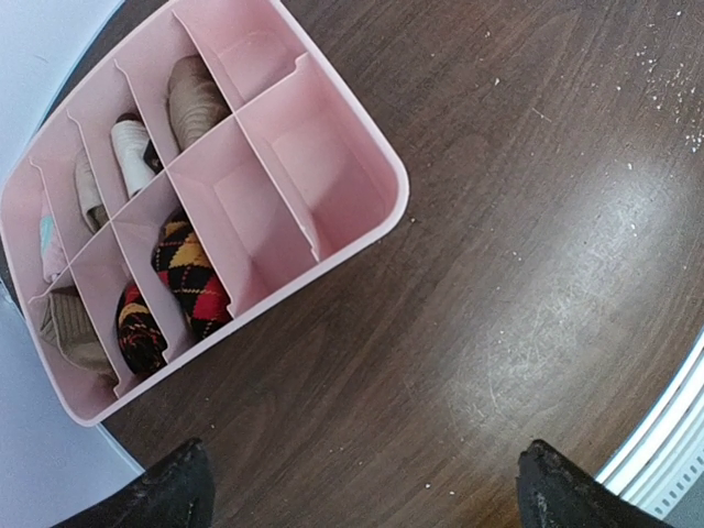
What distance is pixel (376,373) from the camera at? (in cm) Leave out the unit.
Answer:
27.3
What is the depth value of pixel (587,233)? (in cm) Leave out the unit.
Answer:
25.1
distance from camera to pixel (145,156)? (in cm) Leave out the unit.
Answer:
24.5
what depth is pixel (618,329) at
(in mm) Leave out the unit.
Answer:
250
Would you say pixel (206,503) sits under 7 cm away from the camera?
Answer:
No.
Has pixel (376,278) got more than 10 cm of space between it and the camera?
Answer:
Yes.
